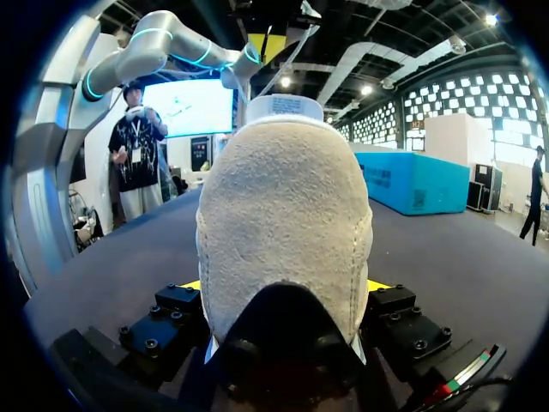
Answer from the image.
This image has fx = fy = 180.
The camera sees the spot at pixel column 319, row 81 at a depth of 17 ft.
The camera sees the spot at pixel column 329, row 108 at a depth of 21 ft.
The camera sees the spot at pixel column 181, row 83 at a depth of 4 ft.
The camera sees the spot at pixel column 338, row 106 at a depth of 21 ft.
